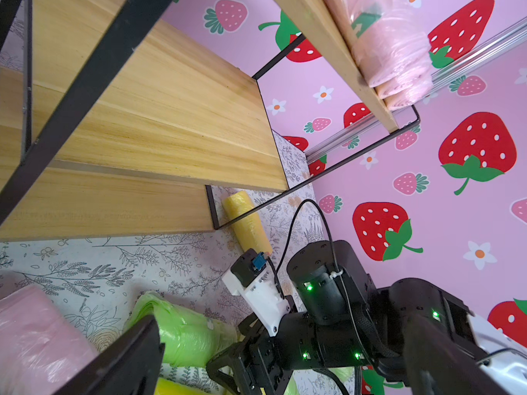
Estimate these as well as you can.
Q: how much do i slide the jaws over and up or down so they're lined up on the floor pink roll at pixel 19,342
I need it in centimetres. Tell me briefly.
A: Approximately 24.2 centimeters to the left and 14.1 centimeters down.
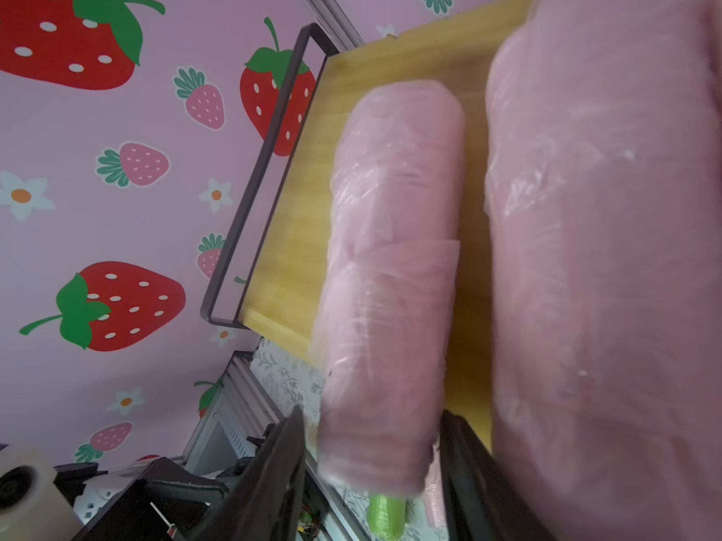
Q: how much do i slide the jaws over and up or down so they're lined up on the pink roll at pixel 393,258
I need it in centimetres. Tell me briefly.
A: Approximately 0.8 centimeters to the right and 4.0 centimeters up.
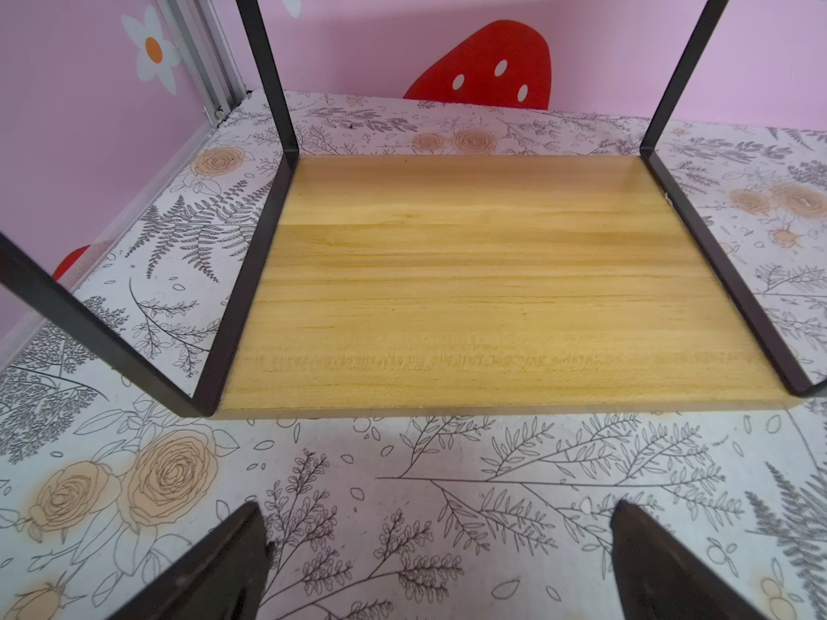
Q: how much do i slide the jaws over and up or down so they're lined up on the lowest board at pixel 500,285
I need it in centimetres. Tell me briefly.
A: Approximately 3.3 centimeters to the right and 0.6 centimeters up.
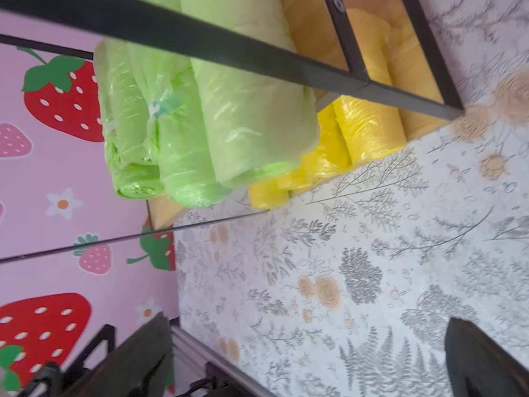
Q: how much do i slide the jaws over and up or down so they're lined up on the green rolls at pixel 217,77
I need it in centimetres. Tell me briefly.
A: Approximately 3.7 centimeters to the left and 6.7 centimeters up.
